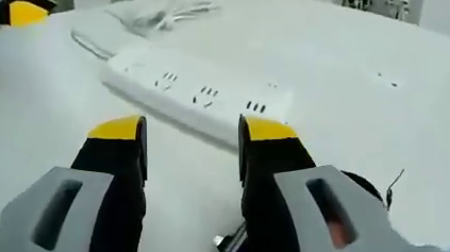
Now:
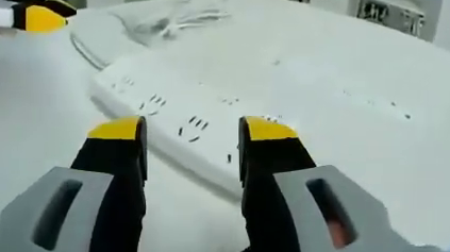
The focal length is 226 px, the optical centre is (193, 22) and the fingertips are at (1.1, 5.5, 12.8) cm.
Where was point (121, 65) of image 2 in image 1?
[126, 55]
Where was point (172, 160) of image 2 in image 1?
[182, 124]
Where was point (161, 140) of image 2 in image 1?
[173, 109]
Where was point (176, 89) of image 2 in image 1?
[182, 70]
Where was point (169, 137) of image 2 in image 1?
[182, 105]
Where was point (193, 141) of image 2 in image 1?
[207, 106]
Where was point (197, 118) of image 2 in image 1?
[207, 88]
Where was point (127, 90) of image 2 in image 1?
[139, 71]
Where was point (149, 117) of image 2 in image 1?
[163, 93]
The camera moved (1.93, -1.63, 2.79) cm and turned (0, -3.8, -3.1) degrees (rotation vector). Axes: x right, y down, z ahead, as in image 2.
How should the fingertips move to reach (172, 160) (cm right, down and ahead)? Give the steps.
Same point in image 1: (182, 124)
Lens distortion: too large to triangulate
Estimated depth ≈ 15.6 cm
Right of the camera ≈ -1.7 cm
Down from the camera ≈ 11.0 cm
From the fingertips = (right, down, depth) - fingertips = (-1.7, 11.0, 15.6) - (1.1, 5.5, 12.8) = (-2.8, 5.5, 2.8) cm
Would closing now pinch that exact spot? no
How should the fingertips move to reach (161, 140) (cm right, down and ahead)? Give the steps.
Same point in image 1: (173, 109)
Lens distortion: too large to triangulate
Estimated depth ≈ 16.0 cm
Right of the camera ≈ -2.6 cm
Down from the camera ≈ 9.4 cm
From the fingertips = (right, down, depth) - fingertips = (-2.6, 9.4, 16.0) - (1.1, 5.5, 12.8) = (-3.7, 3.9, 3.2) cm
Would closing now pinch that exact spot? no
